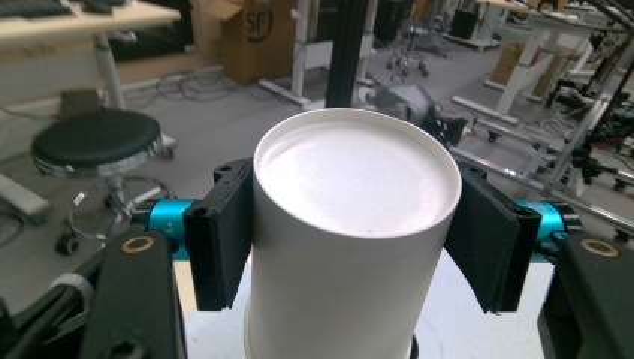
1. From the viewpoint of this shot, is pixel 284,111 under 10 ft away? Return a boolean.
True
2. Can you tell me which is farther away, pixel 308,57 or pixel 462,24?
It's pixel 462,24.
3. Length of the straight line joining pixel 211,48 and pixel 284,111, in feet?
Around 3.1 ft.
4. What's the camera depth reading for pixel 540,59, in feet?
8.1 ft from the camera.
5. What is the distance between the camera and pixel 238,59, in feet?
Roughly 7.6 ft.
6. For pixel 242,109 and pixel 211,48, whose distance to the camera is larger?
My answer is pixel 211,48.
